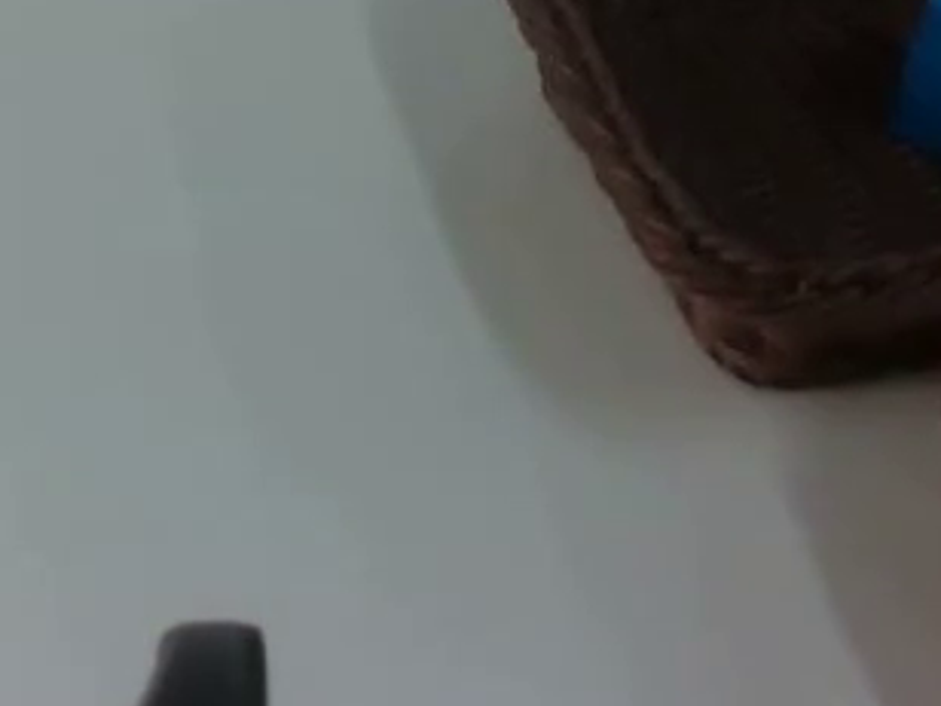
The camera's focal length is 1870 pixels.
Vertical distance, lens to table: 39.6 cm
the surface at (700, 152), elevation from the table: 1.7 cm
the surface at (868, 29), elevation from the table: 1.5 cm
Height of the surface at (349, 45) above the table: 0.0 cm
